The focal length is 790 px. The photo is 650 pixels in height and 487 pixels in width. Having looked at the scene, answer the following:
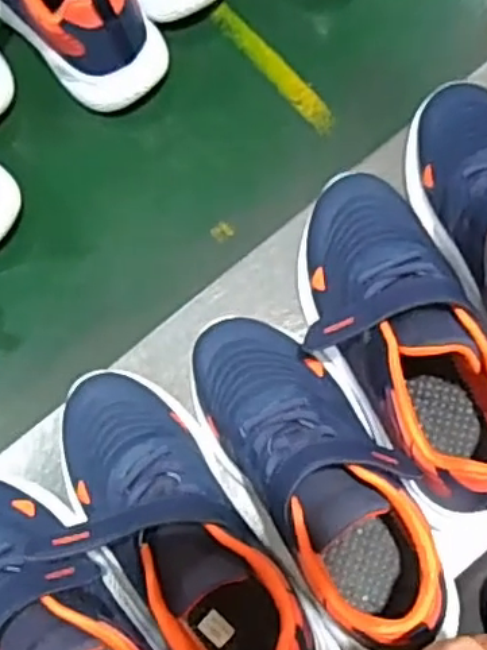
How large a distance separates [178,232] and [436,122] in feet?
0.717

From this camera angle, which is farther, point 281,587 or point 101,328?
point 101,328

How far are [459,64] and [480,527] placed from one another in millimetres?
419

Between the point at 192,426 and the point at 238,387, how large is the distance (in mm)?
54

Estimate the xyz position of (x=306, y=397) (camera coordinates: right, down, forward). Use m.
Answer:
(0.040, 0.046, 0.493)

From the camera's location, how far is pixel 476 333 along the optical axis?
17.76 inches

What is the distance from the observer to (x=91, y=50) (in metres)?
0.619

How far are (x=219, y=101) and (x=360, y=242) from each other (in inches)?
8.70

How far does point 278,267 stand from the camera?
1.923 feet

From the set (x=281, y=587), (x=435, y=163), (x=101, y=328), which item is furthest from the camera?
(x=101, y=328)

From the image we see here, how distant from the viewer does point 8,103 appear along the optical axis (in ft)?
2.229

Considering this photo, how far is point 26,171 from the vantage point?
2.281ft

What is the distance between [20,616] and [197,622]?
4.31 inches

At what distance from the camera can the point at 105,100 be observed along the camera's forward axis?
2.183ft

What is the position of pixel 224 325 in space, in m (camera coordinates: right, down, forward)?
(-0.013, 0.001, 0.531)

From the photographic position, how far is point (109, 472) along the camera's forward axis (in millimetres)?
489

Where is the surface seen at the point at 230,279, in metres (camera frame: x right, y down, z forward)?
(-0.010, -0.032, 0.593)

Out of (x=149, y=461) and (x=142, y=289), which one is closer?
(x=149, y=461)

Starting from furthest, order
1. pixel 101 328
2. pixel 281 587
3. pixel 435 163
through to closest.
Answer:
pixel 101 328
pixel 435 163
pixel 281 587

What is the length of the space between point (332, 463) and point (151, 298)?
26.2 centimetres

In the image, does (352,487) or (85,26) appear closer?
(352,487)

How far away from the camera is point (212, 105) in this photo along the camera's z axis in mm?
685

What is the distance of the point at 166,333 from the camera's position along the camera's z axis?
58.3cm
